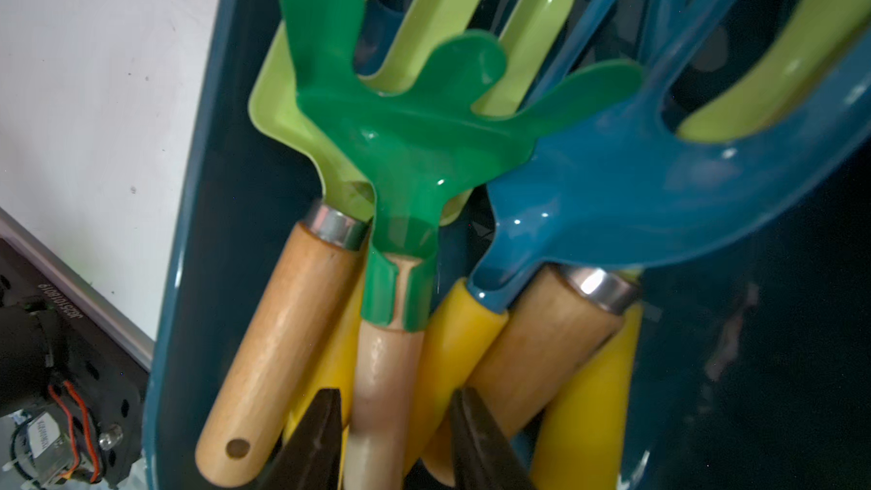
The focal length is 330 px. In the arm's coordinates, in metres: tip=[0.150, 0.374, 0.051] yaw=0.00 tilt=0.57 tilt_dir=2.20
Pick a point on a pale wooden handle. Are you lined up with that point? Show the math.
Pale wooden handle: pixel (381, 385)
Spot straight below the gripper: (407, 408)
Offset right in the picture ≈ 0.000 m
Offset up in the picture ≈ 0.013 m
Picture right, in the arm's axes = (cos(yaw), sin(yaw)) = (cos(0.00), sin(0.00)) = (1.000, 0.000)
Picture up, in the arm's axes = (-sin(yaw), cos(yaw)) = (0.000, 1.000)
Move = offset right × picture right + offset up × picture up = 0.000 × (1.000, 0.000) + 0.013 × (0.000, 1.000) = (0.000, 0.013) m
Target = tip + move = (0.150, 0.374) + (0.000, 0.013) = (0.150, 0.387) m
Length of the move = √(0.000² + 0.013²) = 0.013 m
Lined up (within 0.02 m)? 0.013 < 0.02, so yes
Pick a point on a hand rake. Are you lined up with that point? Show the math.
Hand rake: pixel (406, 135)
Spot straight below the gripper: (407, 408)
Offset right in the picture ≈ 0.002 m
Offset up in the picture ≈ 0.072 m
Picture right, in the arm's axes = (cos(yaw), sin(yaw)) = (cos(0.00), sin(0.00)) = (1.000, 0.000)
Picture up, in the arm's axes = (-sin(yaw), cos(yaw)) = (0.000, 1.000)
Move = offset right × picture right + offset up × picture up = 0.002 × (1.000, 0.000) + 0.072 × (0.000, 1.000) = (0.002, 0.072) m
Target = tip + move = (0.150, 0.374) + (0.002, 0.072) = (0.152, 0.446) m
Length of the move = √(0.002² + 0.072²) = 0.072 m
Lined up (within 0.02 m)? 0.072 ≥ 0.02, so no
